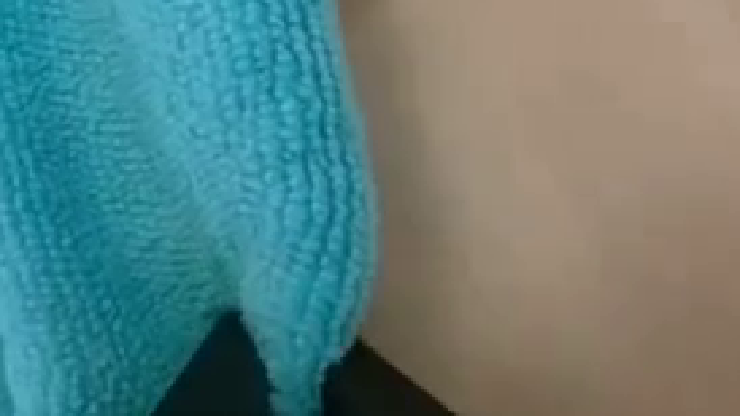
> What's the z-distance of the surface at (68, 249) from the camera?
Somewhere near 0.108 meters.
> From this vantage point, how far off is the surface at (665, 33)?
Around 0.099 meters.
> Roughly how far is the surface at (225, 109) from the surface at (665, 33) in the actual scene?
It comes to 0.049 meters.
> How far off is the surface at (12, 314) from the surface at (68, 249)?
Around 0.011 meters, point to point.
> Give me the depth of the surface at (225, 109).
Approximately 0.103 meters.
